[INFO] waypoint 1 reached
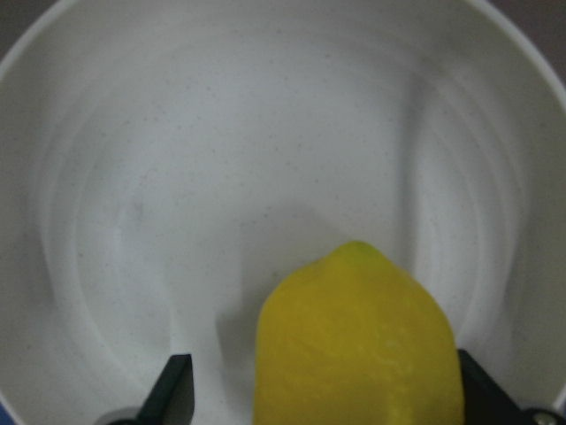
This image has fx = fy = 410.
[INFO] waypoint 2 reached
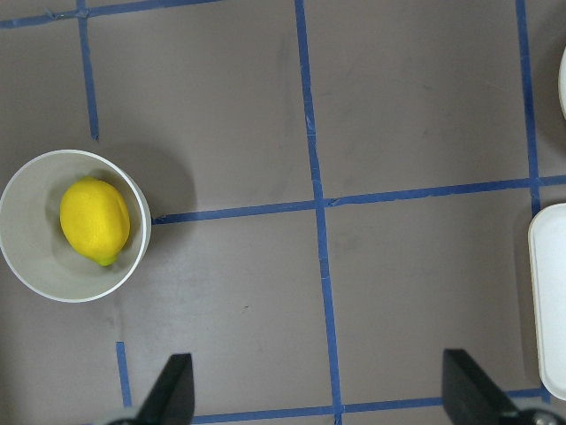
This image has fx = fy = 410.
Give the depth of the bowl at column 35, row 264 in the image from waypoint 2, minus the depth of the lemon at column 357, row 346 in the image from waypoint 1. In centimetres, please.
34 centimeters

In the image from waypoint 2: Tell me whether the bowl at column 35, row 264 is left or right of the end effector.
Left

